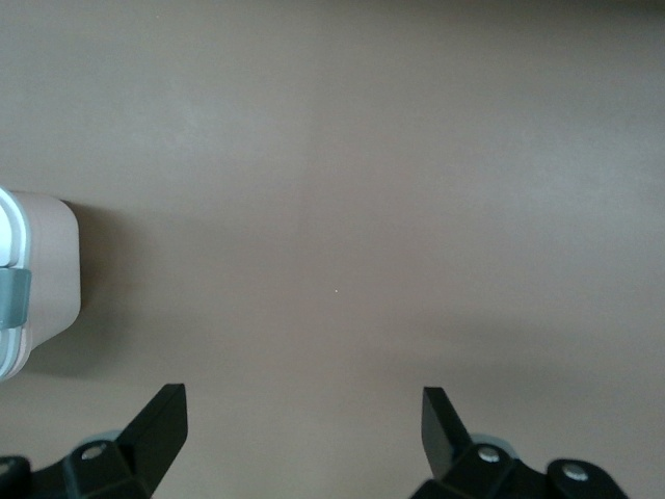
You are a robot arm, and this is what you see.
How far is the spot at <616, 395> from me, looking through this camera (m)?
0.590 meters
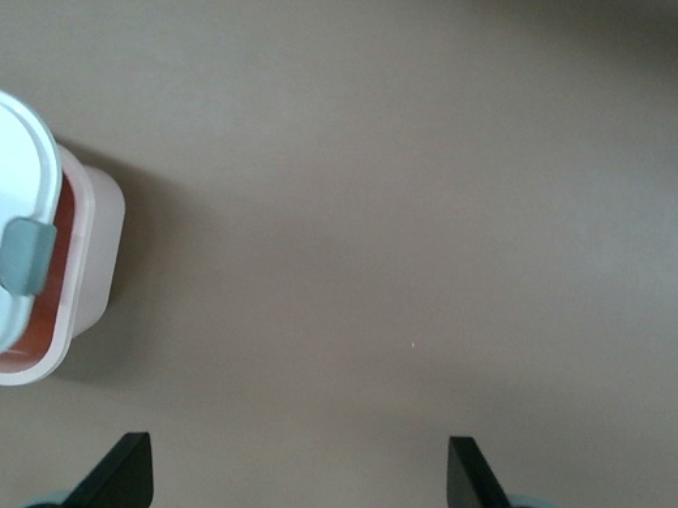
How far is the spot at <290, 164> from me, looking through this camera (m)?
0.594 meters
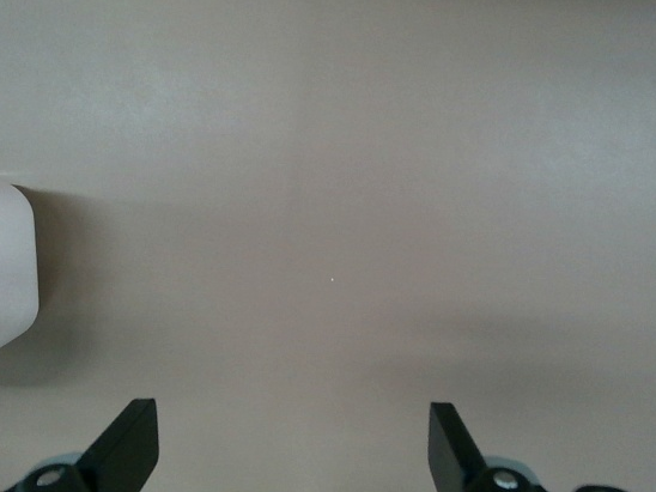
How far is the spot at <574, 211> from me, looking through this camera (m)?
0.584 meters
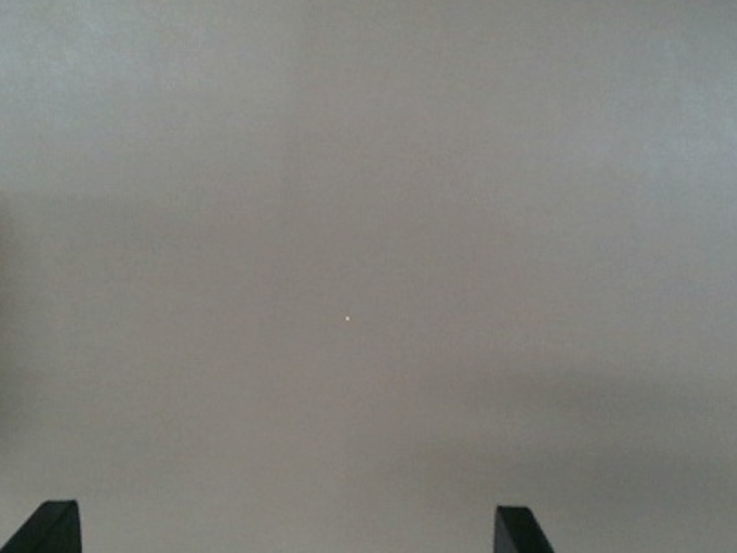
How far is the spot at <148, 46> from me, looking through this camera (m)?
0.555 meters
